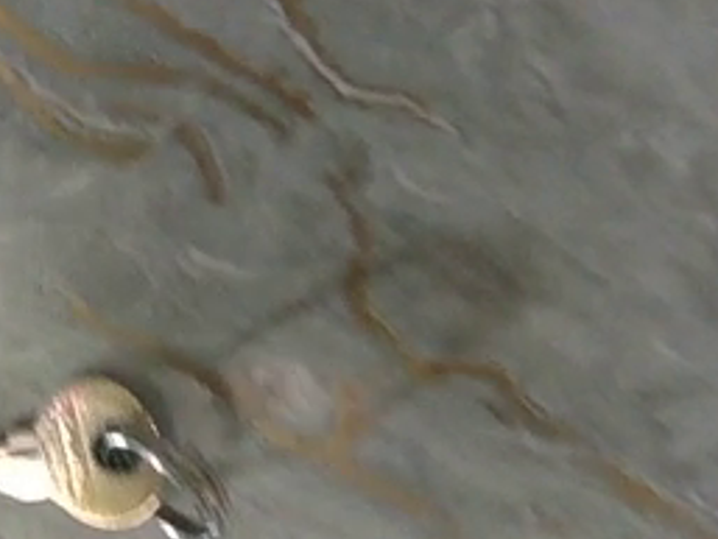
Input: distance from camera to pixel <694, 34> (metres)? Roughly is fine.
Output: 0.10
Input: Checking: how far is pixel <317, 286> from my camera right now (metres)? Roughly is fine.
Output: 0.10
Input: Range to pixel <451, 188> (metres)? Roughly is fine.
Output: 0.10
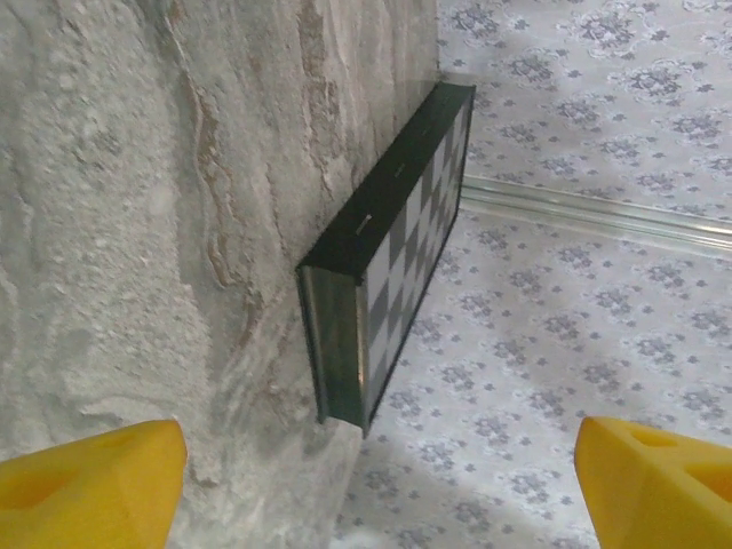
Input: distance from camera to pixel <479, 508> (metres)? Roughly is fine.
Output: 0.57
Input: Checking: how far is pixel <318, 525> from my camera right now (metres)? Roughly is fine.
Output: 0.51
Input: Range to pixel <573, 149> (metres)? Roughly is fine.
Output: 0.58
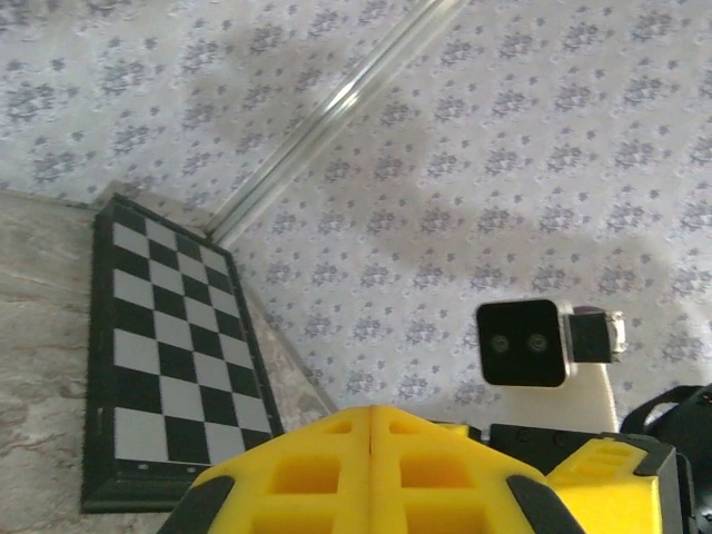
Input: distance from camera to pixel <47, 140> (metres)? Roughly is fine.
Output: 0.44
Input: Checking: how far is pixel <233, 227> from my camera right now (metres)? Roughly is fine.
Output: 0.73
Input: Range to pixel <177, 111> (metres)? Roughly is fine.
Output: 0.52
